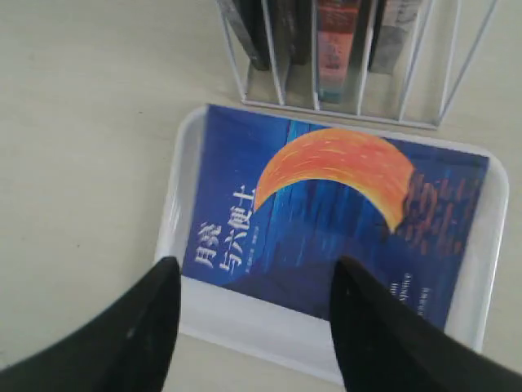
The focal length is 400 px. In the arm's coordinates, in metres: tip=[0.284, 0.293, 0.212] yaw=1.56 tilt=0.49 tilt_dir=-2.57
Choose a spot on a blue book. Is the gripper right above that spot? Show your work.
Blue book: pixel (326, 212)
Where the gripper would land: (326, 231)
Error right in the image ~ 0.001 m
Error up in the image ~ 0.014 m
Image right, in the arm's axes = (cos(yaw), sin(yaw)) = (cos(1.56), sin(1.56)) = (0.011, 1.000)
Image up, in the arm's axes = (-sin(yaw), cos(yaw)) = (-1.000, 0.011)
Move = error right * image right + error up * image up = 0.001 * (0.011, 1.000) + 0.014 * (-1.000, 0.011) = (-0.014, 0.001) m
Target = tip + move = (0.284, 0.293) + (-0.014, 0.001) = (0.270, 0.294) m
Length of the move = sqrt((-0.014)**2 + 0.001**2) = 0.014 m
Lined up (within 0.02 m)? 0.014 < 0.02, so yes
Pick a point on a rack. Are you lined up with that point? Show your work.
Rack: pixel (342, 114)
Where the gripper would land: (326, 231)
Error right in the image ~ 0.012 m
Error up in the image ~ 0.094 m
Image right, in the arm's axes = (cos(yaw), sin(yaw)) = (cos(1.56), sin(1.56)) = (0.011, 1.000)
Image up, in the arm's axes = (-sin(yaw), cos(yaw)) = (-1.000, 0.011)
Move = error right * image right + error up * image up = 0.012 * (0.011, 1.000) + 0.094 * (-1.000, 0.011) = (-0.094, 0.013) m
Target = tip + move = (0.284, 0.293) + (-0.094, 0.013) = (0.190, 0.306) m
Length of the move = sqrt((-0.094)**2 + 0.013**2) = 0.095 m
Lined up (within 0.02 m)? 0.095 >= 0.02, so no
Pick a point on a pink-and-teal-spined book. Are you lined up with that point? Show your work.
Pink-and-teal-spined book: pixel (336, 42)
Where the gripper would land: (326, 231)
Error right in the image ~ 0.016 m
Error up in the image ~ 0.104 m
Image right, in the arm's axes = (cos(yaw), sin(yaw)) = (cos(1.56), sin(1.56)) = (0.011, 1.000)
Image up, in the arm's axes = (-sin(yaw), cos(yaw)) = (-1.000, 0.011)
Move = error right * image right + error up * image up = 0.016 * (0.011, 1.000) + 0.104 * (-1.000, 0.011) = (-0.104, 0.017) m
Target = tip + move = (0.284, 0.293) + (-0.104, 0.017) = (0.180, 0.310) m
Length of the move = sqrt((-0.104)**2 + 0.017**2) = 0.105 m
Lined up (within 0.02 m)? 0.105 >= 0.02, so no
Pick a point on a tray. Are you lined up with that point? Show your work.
Tray: pixel (237, 322)
Where the gripper would land: (326, 231)
Error right in the image ~ -0.072 m
Error up in the image ~ -0.080 m
Image right, in the arm's axes = (cos(yaw), sin(yaw)) = (cos(1.56), sin(1.56)) = (0.011, 1.000)
Image up, in the arm's axes = (-sin(yaw), cos(yaw)) = (-1.000, 0.011)
Move = error right * image right + error up * image up = -0.072 * (0.011, 1.000) + (-0.080) * (-1.000, 0.011) = (0.079, -0.073) m
Target = tip + move = (0.284, 0.293) + (0.079, -0.073) = (0.363, 0.220) m
Length of the move = sqrt(0.079**2 + (-0.073)**2) = 0.108 m
Lined up (within 0.02 m)? 0.108 >= 0.02, so no
